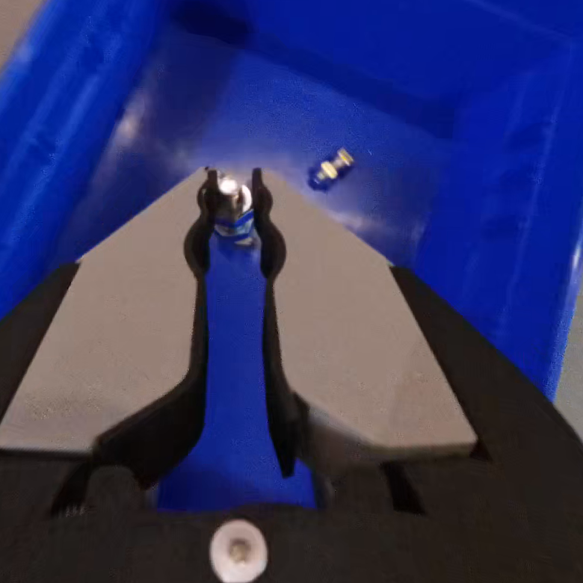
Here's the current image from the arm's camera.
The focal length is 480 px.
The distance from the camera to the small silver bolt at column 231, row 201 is 5.2 in.
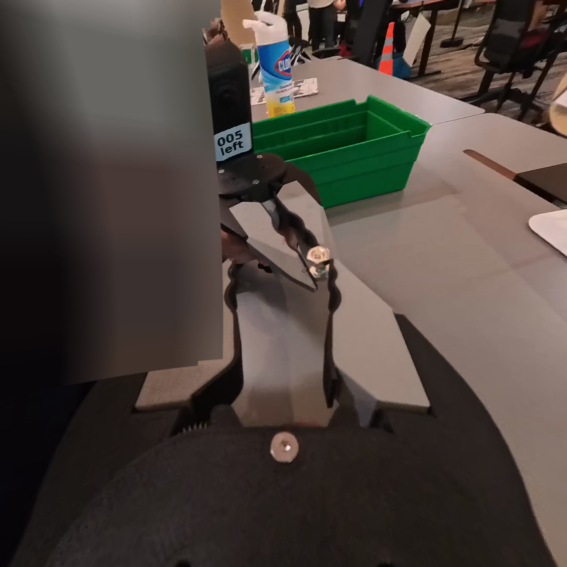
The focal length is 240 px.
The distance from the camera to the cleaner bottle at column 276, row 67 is 24.5 in.
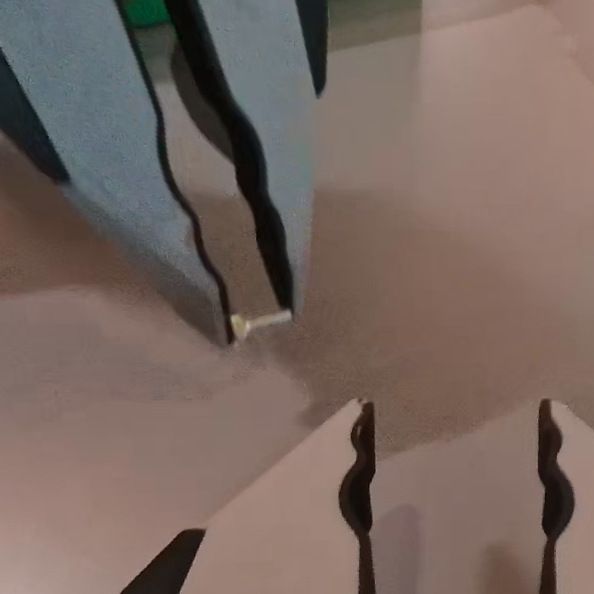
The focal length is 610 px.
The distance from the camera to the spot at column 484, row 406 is 8.9 in.
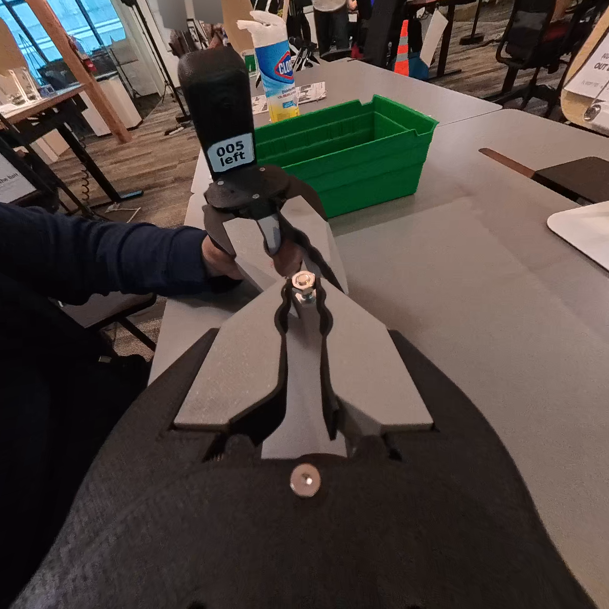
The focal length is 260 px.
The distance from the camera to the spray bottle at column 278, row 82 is 25.2 in.
